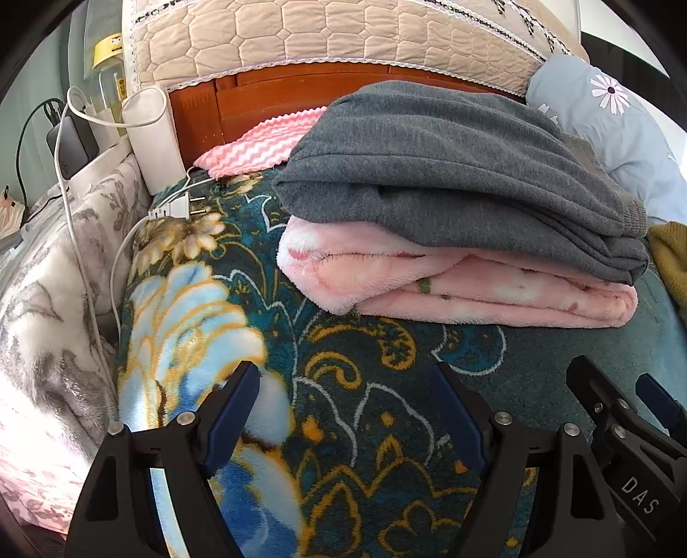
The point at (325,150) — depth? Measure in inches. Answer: ~4.3 inches
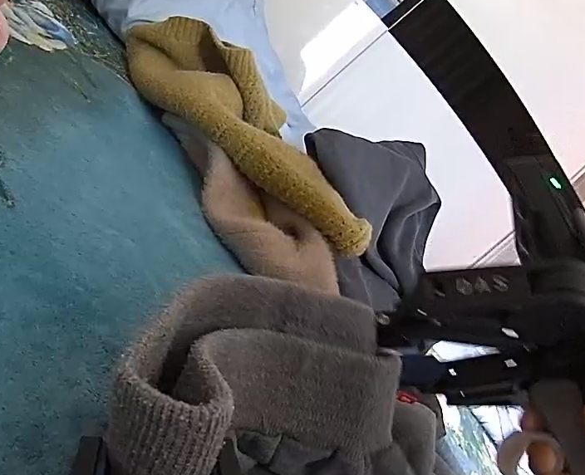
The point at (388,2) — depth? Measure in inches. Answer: ~70.5 inches
